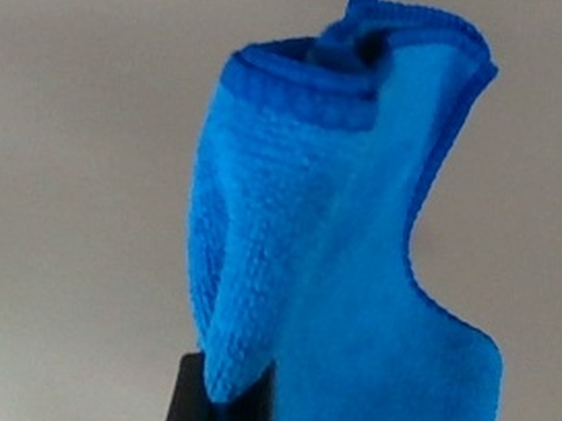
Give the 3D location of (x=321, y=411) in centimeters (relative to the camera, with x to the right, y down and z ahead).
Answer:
(0.8, 3.9, 16.3)

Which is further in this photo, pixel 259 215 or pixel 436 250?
pixel 436 250

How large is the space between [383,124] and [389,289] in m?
0.036

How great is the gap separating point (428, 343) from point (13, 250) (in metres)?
0.439

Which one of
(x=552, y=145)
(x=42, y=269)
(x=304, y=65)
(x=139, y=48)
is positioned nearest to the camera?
(x=304, y=65)

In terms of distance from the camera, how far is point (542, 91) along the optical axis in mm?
344

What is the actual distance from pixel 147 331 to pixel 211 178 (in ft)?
1.260

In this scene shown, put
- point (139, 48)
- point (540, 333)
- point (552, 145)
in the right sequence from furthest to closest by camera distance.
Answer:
point (139, 48) > point (540, 333) > point (552, 145)

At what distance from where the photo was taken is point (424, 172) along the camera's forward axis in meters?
0.156

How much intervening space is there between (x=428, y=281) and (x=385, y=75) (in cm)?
27.7

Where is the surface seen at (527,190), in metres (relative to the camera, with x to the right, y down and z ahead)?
(0.112, -0.009, 0.364)

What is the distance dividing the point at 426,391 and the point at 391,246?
3.3 cm

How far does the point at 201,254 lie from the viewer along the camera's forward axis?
15.2cm

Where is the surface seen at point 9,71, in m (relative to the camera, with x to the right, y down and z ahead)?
(-0.170, -0.088, 0.494)

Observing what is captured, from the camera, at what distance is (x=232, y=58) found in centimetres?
13.8

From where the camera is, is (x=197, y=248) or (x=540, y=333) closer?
(x=197, y=248)

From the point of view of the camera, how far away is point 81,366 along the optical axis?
0.558m

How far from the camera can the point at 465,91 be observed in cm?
15.1

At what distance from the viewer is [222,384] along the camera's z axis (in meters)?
0.148

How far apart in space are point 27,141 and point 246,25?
0.611 feet

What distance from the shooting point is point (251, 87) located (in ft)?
0.451

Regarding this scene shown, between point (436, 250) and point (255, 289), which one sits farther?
point (436, 250)

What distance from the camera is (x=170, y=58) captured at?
432 mm
